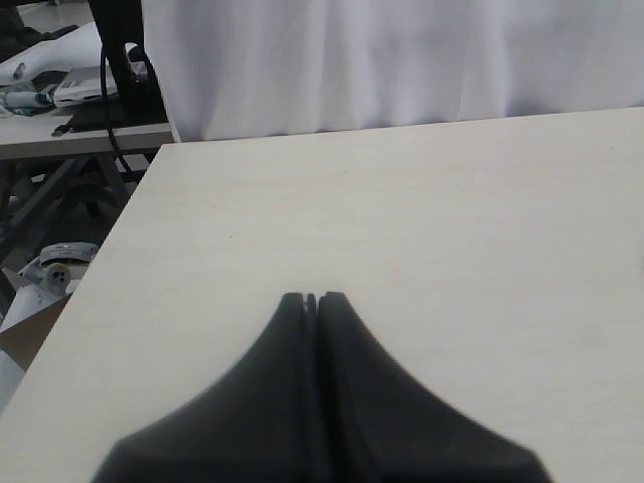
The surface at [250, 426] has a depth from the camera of 6.2 centimetres.
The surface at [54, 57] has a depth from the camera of 99.2 centimetres.
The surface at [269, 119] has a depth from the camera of 67.4 centimetres.
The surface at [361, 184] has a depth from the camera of 55.1 centimetres.
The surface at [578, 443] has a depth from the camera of 27.3 centimetres.
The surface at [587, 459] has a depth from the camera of 26.4 centimetres.
